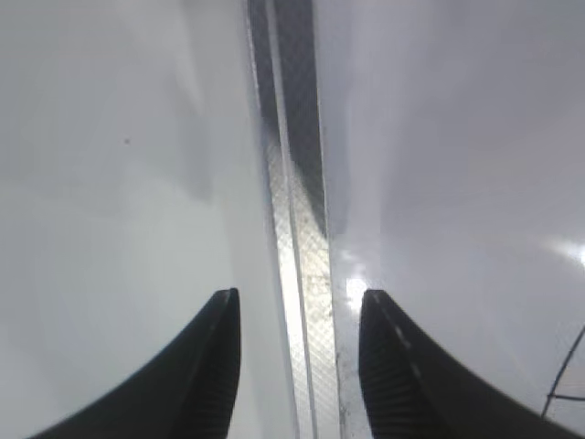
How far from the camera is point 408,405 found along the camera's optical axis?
7.8cm

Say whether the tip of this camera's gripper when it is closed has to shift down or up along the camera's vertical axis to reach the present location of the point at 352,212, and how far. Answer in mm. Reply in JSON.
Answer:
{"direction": "up", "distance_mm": 33}

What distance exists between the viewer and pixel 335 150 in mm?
132

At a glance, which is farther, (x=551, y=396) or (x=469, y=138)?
(x=551, y=396)

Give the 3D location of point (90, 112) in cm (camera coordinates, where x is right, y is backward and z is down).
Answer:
(-5.4, -12.2, -2.5)

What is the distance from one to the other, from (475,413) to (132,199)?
107mm

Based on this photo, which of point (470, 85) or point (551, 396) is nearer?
point (470, 85)

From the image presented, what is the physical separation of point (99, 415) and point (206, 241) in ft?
0.266

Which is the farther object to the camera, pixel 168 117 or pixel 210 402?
pixel 168 117

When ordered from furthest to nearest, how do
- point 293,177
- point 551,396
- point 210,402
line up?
point 551,396 → point 293,177 → point 210,402

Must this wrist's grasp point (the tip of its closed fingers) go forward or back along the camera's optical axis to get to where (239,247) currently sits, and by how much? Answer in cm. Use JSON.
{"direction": "forward", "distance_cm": 2.6}

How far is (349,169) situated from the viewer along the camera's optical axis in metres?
0.136

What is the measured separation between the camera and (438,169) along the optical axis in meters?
0.138

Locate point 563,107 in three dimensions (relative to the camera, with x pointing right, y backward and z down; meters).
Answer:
(0.078, -0.131, -0.028)

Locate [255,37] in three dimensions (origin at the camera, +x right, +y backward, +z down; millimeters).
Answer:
(-10, -116, -43)

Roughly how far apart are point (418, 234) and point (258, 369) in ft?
0.262

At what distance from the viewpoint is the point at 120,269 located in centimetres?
14.7

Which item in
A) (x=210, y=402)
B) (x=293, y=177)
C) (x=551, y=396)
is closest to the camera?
(x=210, y=402)

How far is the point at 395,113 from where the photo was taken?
0.128 m

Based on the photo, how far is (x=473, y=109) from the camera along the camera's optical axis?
0.130 m

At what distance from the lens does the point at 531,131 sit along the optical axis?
134mm

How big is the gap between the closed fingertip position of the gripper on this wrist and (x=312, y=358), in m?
0.057

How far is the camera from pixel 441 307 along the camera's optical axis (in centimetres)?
16.4

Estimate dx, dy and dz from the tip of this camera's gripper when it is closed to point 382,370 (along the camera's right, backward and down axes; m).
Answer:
(0.016, 0.024, 0.000)

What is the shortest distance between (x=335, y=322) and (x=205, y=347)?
0.086 meters

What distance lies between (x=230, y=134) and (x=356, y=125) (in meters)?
0.036

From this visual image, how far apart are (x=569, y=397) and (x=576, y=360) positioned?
0.88 inches
